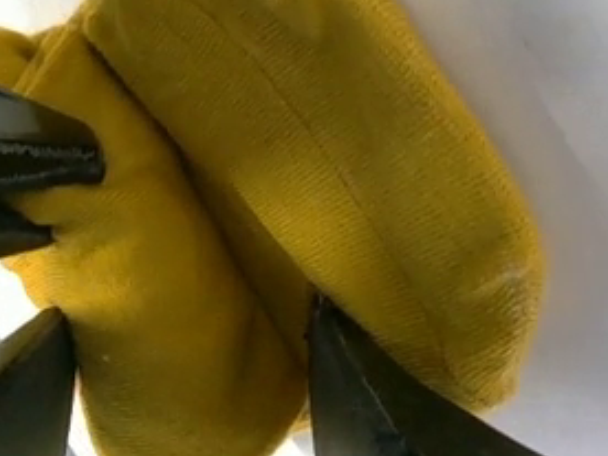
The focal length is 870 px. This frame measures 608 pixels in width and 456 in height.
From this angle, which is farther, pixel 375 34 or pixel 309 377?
pixel 309 377

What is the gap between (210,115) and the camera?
4.81 inches

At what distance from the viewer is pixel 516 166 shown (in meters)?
0.110

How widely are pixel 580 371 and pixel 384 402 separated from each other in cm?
3.4

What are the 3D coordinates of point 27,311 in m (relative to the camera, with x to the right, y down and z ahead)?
(-0.079, 0.024, 0.241)

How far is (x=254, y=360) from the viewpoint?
0.142 metres

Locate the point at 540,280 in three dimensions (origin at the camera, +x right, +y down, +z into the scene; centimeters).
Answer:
(3.0, 0.7, 11.3)

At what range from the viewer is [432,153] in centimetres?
10.9

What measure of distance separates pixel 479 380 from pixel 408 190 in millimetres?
28

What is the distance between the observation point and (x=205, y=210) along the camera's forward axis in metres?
0.137

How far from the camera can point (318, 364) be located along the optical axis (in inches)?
5.33

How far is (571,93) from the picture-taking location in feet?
0.329

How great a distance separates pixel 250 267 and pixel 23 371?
41 millimetres

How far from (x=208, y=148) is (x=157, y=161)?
0.010 metres

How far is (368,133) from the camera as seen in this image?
0.114m

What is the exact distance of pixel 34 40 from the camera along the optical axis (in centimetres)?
14.0

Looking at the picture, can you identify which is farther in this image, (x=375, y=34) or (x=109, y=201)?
(x=109, y=201)

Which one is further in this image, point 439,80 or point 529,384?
point 529,384

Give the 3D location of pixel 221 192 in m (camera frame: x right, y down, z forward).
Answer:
(-0.013, -0.005, 0.131)

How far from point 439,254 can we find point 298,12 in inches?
1.42
